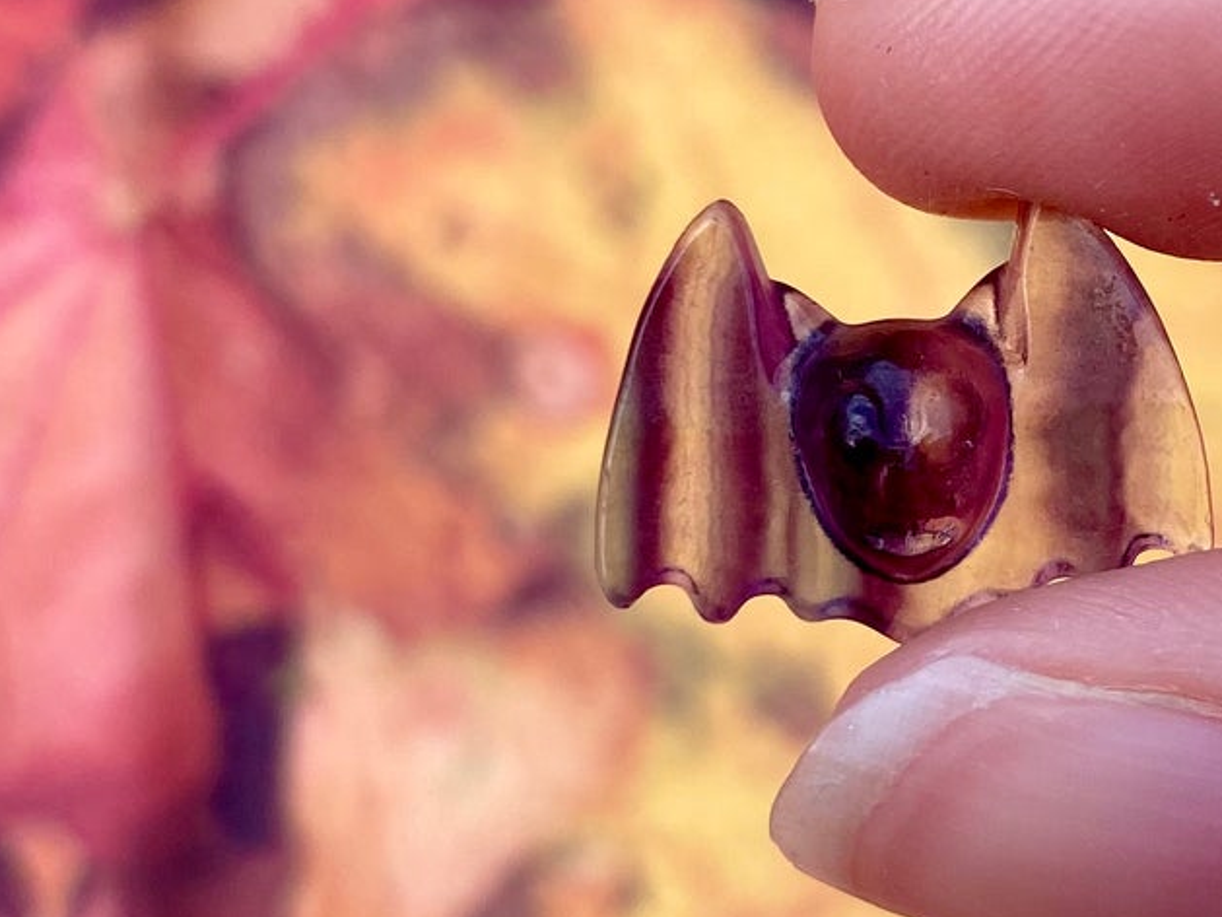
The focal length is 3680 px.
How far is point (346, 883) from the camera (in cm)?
15.6
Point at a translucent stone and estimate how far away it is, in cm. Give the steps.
Location: (896, 438)
Edges: (605, 461), (1189, 416)
Apparent span = √((1189 − 605)² + (461 − 416)²) = 586 px
Actual span ≈ 1.9 cm
Depth = focal length × actual span ÷ apparent span = 3680 × 1.9 ÷ 586 = 11.9 cm
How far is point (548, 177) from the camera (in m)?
0.16
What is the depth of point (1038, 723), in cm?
11.1
